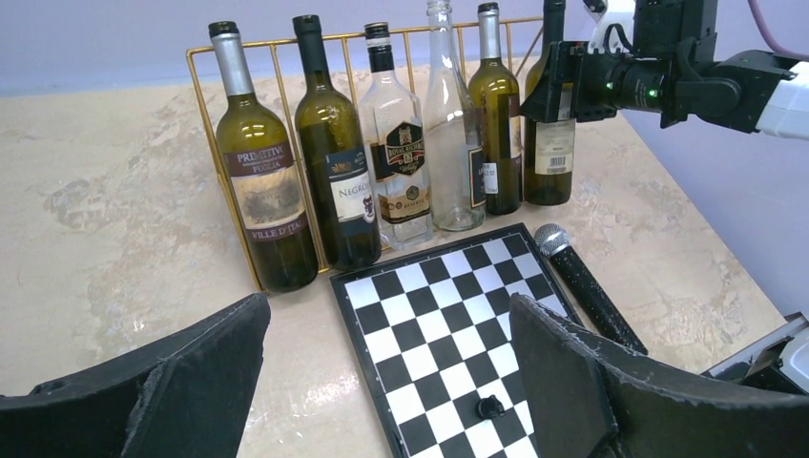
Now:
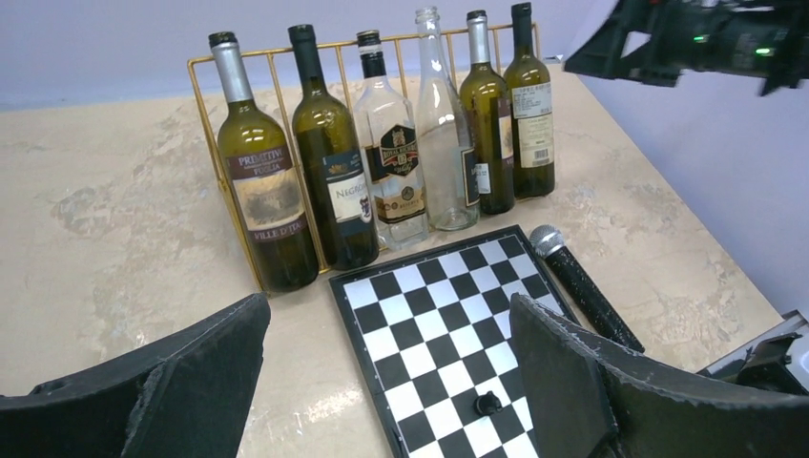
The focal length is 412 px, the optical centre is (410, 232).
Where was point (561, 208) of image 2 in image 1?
[566, 206]
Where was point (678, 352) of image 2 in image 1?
[681, 354]
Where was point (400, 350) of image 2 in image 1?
[401, 351]
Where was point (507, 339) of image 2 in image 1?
[509, 340]
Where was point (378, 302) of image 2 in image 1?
[380, 302]
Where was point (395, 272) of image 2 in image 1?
[397, 271]
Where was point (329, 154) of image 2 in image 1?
[333, 151]
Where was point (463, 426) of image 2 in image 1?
[464, 430]
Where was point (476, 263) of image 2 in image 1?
[480, 262]
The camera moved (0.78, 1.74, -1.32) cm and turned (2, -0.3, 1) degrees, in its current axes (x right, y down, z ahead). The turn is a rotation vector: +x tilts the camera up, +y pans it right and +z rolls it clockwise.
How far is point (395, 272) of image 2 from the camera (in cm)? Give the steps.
In image 1: (397, 271)
Lens distortion: small
Corrected for the turn = (397, 271) rotated by (-2, 0.3, -1) degrees = (400, 286)
Disparity in y = 286 - 272 = 14 px
Pixels from centre = 286 - 232 = 54 px
Depth = (focal length * move down - pixels from centre * move ahead) / disparity = (412 * 1.74 - 54 * (-1.32)) / 14 = (716.88 - (-71.28)) / 14 = 788.16 / 14 = 56.3 cm
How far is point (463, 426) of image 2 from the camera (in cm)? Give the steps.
In image 1: (464, 430)
Lens distortion: small
Corrected for the turn = (464, 430) rotated by (-2, 0.3, -1) degrees = (471, 447)
Disparity in y = 447 - 426 = 21 px
Pixels from centre = 447 - 232 = 215 px
Depth = (focal length * move down - pixels from centre * move ahead) / disparity = (412 * 1.74 - 215 * (-1.32)) / 21 = (716.88 - (-283.8)) / 21 = 1000.68 / 21 = 47.7 cm
